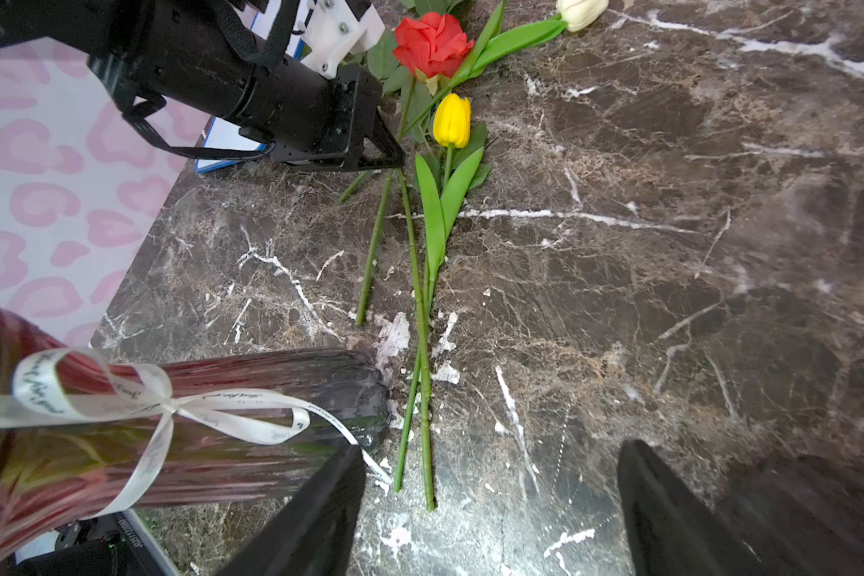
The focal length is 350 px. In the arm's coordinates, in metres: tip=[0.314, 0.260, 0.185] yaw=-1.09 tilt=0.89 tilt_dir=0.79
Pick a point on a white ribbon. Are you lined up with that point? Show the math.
White ribbon: pixel (149, 398)
Spot straight below the gripper: (571, 433)
Error right in the picture ≈ -0.159 m
Error up in the picture ≈ 0.017 m
Picture right, in the arm's axes = (cos(yaw), sin(yaw)) = (cos(-1.09), sin(-1.09)) = (0.462, -0.887)
Picture up, in the arm's axes = (-sin(yaw), cos(yaw)) = (0.887, 0.462)
Move = error right * picture right + error up * picture up = -0.159 * (0.462, -0.887) + 0.017 * (0.887, 0.462) = (-0.058, 0.149) m
Goal = tip + move = (0.314, 0.260) + (-0.058, 0.149) = (0.256, 0.409) m
Length of the move = sqrt((-0.058)^2 + 0.149^2) = 0.160 m
Lined up (within 0.02 m)? 0.160 >= 0.02, so no
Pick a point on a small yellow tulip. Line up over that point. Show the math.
Small yellow tulip: pixel (452, 120)
Spot straight below the gripper: (571, 433)
Error right in the picture ≈ -0.083 m
Error up in the picture ≈ 0.248 m
Picture right, in the arm's axes = (cos(yaw), sin(yaw)) = (cos(-1.09), sin(-1.09)) = (0.462, -0.887)
Picture up, in the arm's axes = (-sin(yaw), cos(yaw)) = (0.887, 0.462)
Move = error right * picture right + error up * picture up = -0.083 * (0.462, -0.887) + 0.248 * (0.887, 0.462) = (0.182, 0.188) m
Goal = tip + move = (0.314, 0.260) + (0.182, 0.188) = (0.496, 0.448) m
Length of the move = sqrt(0.182^2 + 0.188^2) = 0.262 m
Lined up before moving (within 0.02 m)? 0.262 >= 0.02, so no
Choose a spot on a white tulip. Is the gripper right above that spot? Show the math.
White tulip: pixel (583, 2)
Spot straight below the gripper: (571, 433)
Error right in the picture ≈ 0.043 m
Error up in the picture ≈ 0.341 m
Picture right, in the arm's axes = (cos(yaw), sin(yaw)) = (cos(-1.09), sin(-1.09)) = (0.462, -0.887)
Picture up, in the arm's axes = (-sin(yaw), cos(yaw)) = (0.887, 0.462)
Move = error right * picture right + error up * picture up = 0.043 * (0.462, -0.887) + 0.341 * (0.887, 0.462) = (0.322, 0.119) m
Goal = tip + move = (0.314, 0.260) + (0.322, 0.119) = (0.636, 0.379) m
Length of the move = sqrt(0.322^2 + 0.119^2) = 0.343 m
Lined up (within 0.02 m)? 0.343 >= 0.02, so no
